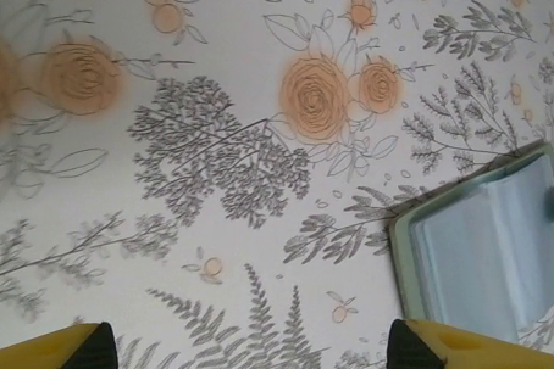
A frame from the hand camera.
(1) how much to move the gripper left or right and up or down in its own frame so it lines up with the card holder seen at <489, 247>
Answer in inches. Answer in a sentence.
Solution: In the gripper frame, pointing the fingers straight at the card holder seen at <489, 247> calls for a shift of 5.3 in to the right and 3.3 in down.
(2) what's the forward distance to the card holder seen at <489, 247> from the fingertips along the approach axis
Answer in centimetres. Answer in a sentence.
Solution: For the fingertips to be even with the card holder seen at <489, 247>, the arm must advance 14.9 cm.
